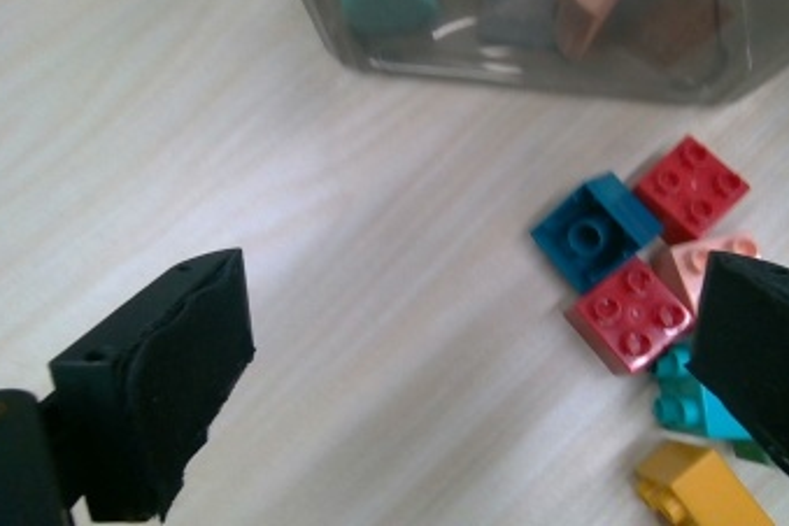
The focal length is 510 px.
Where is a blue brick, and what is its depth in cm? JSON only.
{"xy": [599, 226], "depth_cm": 18.6}
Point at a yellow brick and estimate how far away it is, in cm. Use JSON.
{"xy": [687, 485], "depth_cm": 15.7}
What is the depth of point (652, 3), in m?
0.161
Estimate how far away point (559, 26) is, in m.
0.180
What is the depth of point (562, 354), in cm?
19.7
